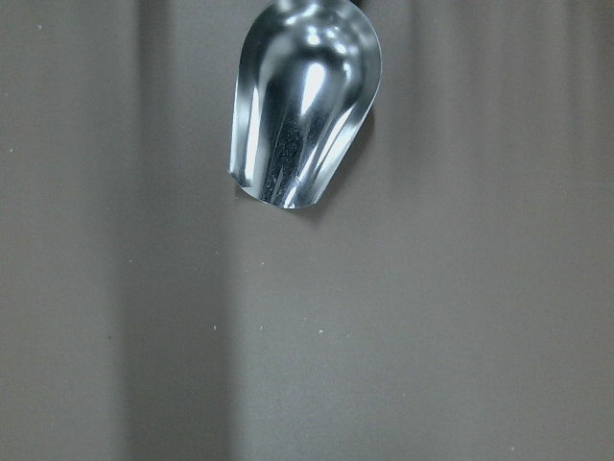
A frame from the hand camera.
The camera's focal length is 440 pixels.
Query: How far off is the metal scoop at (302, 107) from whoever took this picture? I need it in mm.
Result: 315
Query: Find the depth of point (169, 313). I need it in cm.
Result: 33.9
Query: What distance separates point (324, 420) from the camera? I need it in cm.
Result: 34.4
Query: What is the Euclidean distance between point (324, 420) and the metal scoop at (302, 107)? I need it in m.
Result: 0.237
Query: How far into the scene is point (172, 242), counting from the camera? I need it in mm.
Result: 338
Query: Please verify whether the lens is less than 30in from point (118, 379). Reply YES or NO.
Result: YES
